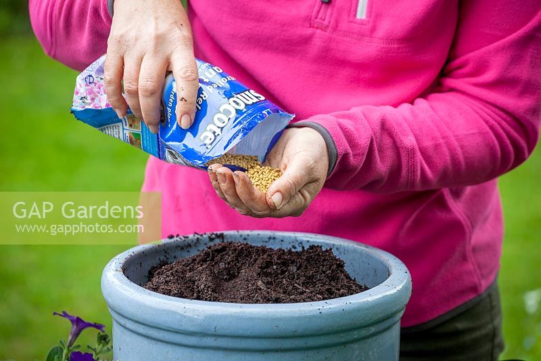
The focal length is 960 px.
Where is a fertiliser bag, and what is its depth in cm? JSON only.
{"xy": [209, 129], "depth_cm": 112.8}
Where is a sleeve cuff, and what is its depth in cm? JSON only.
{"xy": [325, 138], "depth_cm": 112.7}
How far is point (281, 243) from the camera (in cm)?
124.3
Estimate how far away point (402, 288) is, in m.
1.051
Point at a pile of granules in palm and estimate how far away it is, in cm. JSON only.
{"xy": [253, 169], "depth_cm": 115.0}
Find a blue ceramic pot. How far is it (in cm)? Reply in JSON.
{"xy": [255, 323], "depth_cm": 96.7}
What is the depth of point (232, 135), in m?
1.112
